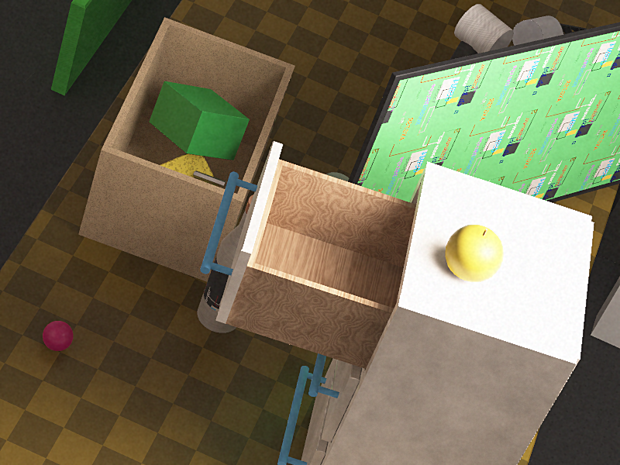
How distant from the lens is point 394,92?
2296 millimetres

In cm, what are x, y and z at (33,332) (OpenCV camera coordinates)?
(-36.3, 13.2, 248.8)

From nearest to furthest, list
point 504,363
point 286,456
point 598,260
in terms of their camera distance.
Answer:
point 504,363, point 286,456, point 598,260

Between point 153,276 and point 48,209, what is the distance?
17.9 cm

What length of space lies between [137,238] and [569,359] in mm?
754

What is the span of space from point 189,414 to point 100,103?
1632 mm

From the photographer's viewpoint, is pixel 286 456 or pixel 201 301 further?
pixel 201 301

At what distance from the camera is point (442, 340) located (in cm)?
208.5

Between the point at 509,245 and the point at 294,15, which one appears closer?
the point at 509,245

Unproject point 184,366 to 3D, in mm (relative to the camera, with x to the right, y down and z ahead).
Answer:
(-168, 179, 2517)

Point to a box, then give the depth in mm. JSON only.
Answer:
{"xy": [198, 121], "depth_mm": 2595}

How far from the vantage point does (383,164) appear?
2409 millimetres

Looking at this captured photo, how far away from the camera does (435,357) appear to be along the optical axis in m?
2.106

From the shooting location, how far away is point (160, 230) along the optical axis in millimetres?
2582

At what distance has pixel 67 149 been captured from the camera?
152.50 inches

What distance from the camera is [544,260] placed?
7.123ft

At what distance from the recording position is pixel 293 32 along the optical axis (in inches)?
119.70

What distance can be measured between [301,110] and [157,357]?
570 millimetres
